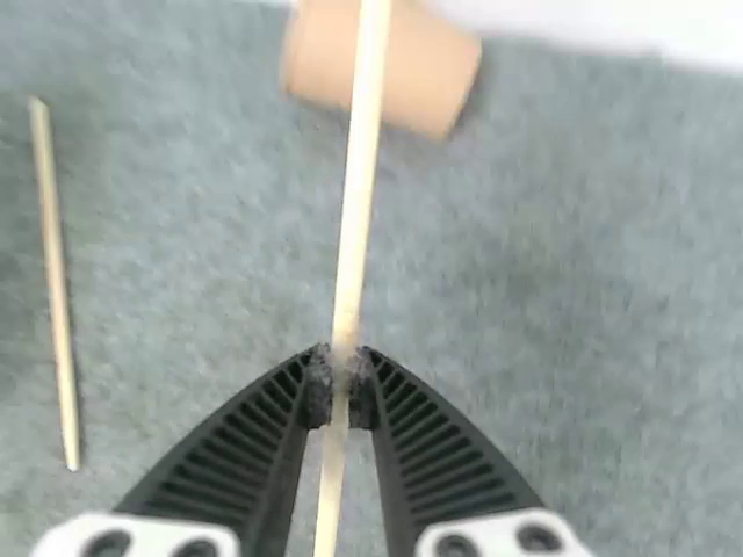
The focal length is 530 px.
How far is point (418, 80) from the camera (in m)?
0.259
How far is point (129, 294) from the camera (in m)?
0.263
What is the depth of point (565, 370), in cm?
25.9
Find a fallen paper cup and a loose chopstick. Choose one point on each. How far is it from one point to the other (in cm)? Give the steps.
Fallen paper cup: pixel (424, 72), depth: about 25.8 cm
Loose chopstick: pixel (53, 280), depth: about 26.2 cm
Gap in the image plane: about 20.9 cm
Depth gap = 26.2 - 25.8 = 0.4 cm
Total distance = sqrt(gap in the image plane^2 + depth gap^2) = sqrt(20.9^2 + 0.4^2) = 20.9 cm
